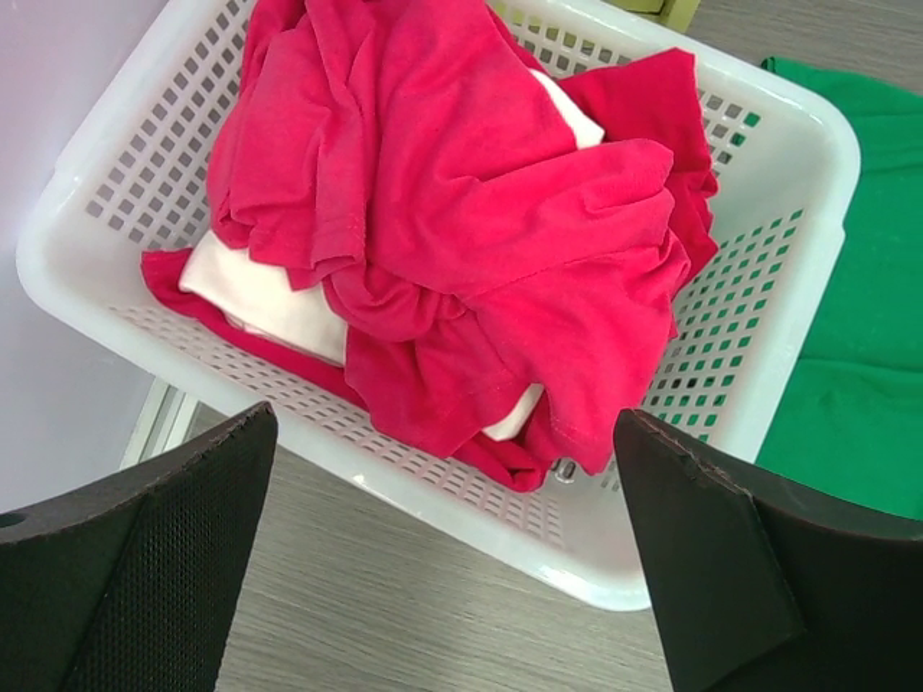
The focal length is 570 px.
<question>Suppose another picture is butted against this photo's right edge. Is the white basket at x=123, y=195 nearer that shared border than the opposite edge?</question>
<answer>no</answer>
<question>Compared with the spot now at the image centre, does the green t-shirt at x=847, y=424 slip out of the picture earlier or later when the camera turns right?</question>
<answer>later</answer>
<question>If the left and right halves of the photo were swapped, would the part of the white basket at x=123, y=195 end up in the left half?</question>
<answer>no</answer>
